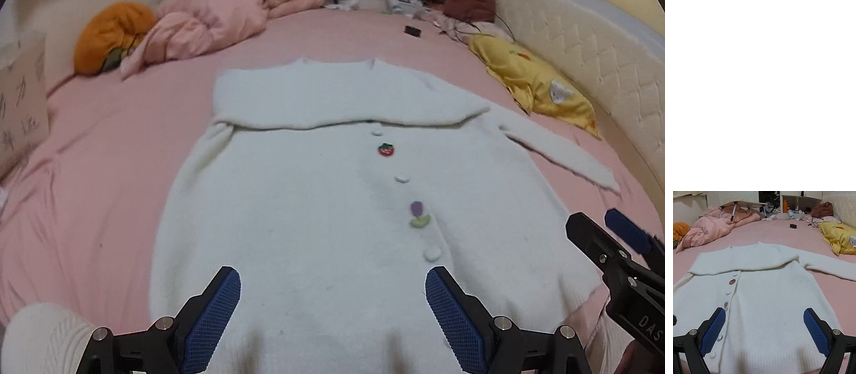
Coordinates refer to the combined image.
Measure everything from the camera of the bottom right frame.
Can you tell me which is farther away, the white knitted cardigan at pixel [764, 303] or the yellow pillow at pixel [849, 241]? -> the yellow pillow
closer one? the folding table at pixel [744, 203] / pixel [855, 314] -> pixel [855, 314]
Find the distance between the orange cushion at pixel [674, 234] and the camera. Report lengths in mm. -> 684 mm
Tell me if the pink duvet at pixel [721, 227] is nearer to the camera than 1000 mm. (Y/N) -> Y
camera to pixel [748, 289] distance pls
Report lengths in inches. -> 12.1 in
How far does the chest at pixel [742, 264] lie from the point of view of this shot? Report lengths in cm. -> 41.3 cm
